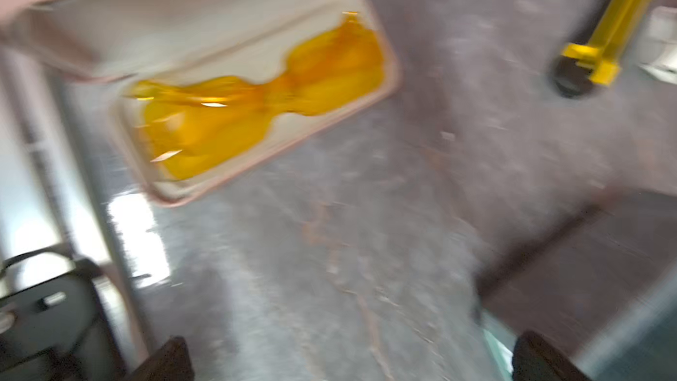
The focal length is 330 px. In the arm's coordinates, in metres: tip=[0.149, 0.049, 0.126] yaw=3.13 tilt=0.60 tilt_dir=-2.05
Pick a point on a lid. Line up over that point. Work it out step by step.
Lid: at (118, 9)
Where the gripper would land: (298, 260)
Gap right in the image ~ -0.081 m
Gap up in the image ~ 0.111 m
Image right, in the arm's axes = (cos(yaw), sin(yaw)) = (cos(3.13), sin(3.13)) = (-1.000, 0.012)
Image up, in the arm's axes = (-sin(yaw), cos(yaw)) = (-0.012, -1.000)
Move = gap right * image right + gap up * image up = -0.081 * (-1.000, 0.012) + 0.111 * (-0.012, -1.000) = (0.080, -0.112) m
New position = tip + move = (0.149, 0.049) + (0.080, -0.112) = (0.229, -0.063) m
Length of the move = sqrt(0.080**2 + (-0.112)**2) = 0.138 m
Already lined up (within 0.02 m)? 0.138 >= 0.02, so no
